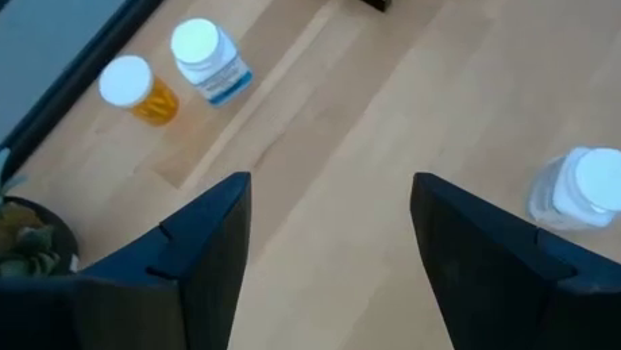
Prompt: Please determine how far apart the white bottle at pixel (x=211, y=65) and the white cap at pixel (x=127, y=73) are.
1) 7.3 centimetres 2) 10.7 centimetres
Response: 1

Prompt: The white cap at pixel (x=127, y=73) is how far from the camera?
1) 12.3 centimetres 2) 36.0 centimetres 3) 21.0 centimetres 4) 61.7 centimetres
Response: 2

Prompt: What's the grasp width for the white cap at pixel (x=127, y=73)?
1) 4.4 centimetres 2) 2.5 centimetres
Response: 1

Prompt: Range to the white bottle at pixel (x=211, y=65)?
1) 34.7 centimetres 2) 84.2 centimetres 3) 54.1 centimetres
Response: 1

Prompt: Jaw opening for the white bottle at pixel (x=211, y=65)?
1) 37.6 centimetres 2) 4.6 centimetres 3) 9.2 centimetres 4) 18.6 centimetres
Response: 2

